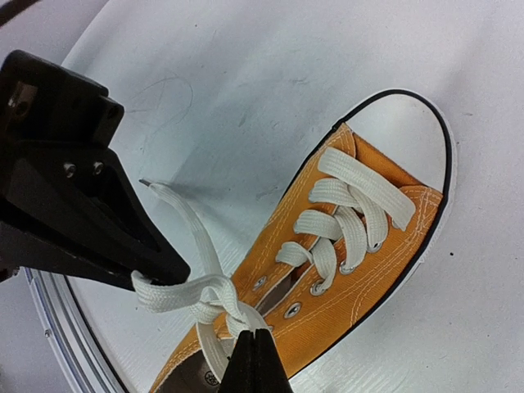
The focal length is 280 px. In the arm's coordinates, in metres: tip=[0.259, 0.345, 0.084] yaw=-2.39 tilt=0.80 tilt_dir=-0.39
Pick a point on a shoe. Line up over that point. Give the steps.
Shoe: at (359, 217)
Going straight down, the gripper lands at: (289, 321)
Error right in the picture ≈ 0.033 m
Error up in the picture ≈ 0.049 m
Picture right, in the arm's axes = (cos(yaw), sin(yaw)) = (cos(-2.39), sin(-2.39)) = (-0.731, -0.683)
Picture up, in the arm's axes = (-sin(yaw), cos(yaw)) = (0.683, -0.731)
Move = error right × picture right + error up × picture up = 0.033 × (-0.731, -0.683) + 0.049 × (0.683, -0.731) = (0.009, -0.058) m
Target = tip + move = (0.259, 0.345) + (0.009, -0.058) = (0.268, 0.287) m
Distance to move = √(0.009² + (-0.058)²) = 0.059 m
Lined up before moving (within 0.02 m)? 0.059 ≥ 0.02, so no
